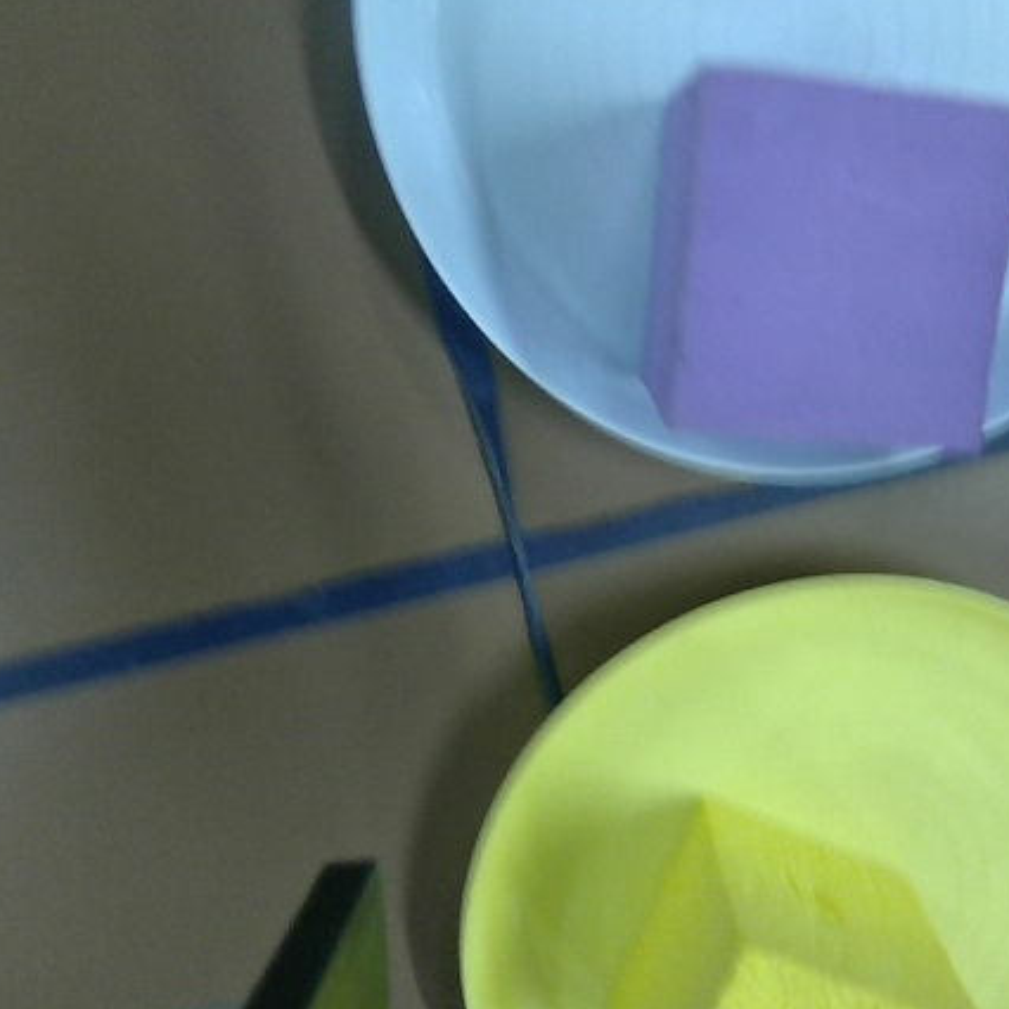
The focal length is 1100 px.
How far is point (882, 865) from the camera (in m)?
0.29
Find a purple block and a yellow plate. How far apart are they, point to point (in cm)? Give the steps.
Purple block: pixel (839, 254), depth ~ 18.6 cm
Yellow plate: pixel (910, 721), depth ~ 27.9 cm
Difference in the image plane ~ 10.6 cm
Depth difference = 27.9 - 18.6 = 9.3 cm
Total distance = sqrt(difference in the image plane**2 + depth difference**2) = sqrt(10.6**2 + 9.3**2) = 14.1 cm
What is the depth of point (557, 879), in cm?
27.7
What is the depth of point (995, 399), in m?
0.25
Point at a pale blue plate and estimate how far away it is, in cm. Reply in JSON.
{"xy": [579, 53], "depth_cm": 24.0}
